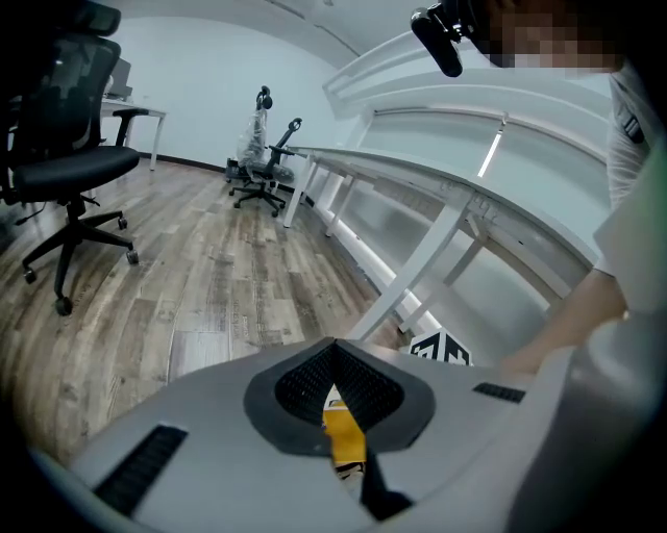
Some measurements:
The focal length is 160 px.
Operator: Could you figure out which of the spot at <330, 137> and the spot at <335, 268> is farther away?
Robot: spot at <330, 137>
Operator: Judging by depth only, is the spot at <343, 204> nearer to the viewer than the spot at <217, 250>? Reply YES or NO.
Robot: NO
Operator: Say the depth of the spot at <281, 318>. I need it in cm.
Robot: 64.2
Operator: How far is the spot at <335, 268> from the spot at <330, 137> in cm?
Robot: 256.8
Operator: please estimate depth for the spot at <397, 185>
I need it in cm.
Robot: 86.2
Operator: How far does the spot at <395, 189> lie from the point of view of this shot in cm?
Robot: 88.2
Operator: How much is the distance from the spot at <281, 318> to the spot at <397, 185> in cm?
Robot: 96.0
